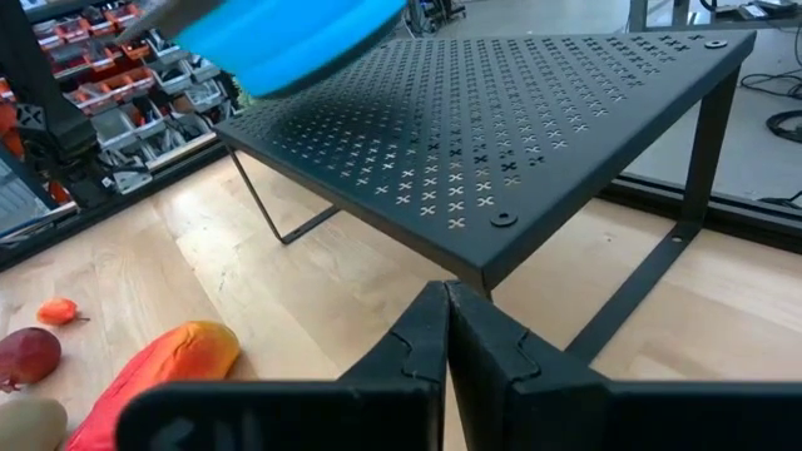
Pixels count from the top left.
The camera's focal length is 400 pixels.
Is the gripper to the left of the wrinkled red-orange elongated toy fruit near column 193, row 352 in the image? no
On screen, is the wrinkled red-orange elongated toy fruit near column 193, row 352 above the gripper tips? No.
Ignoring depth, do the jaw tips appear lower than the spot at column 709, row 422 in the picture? No.
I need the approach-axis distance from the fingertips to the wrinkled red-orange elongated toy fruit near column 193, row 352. 125 mm along the approach axis.
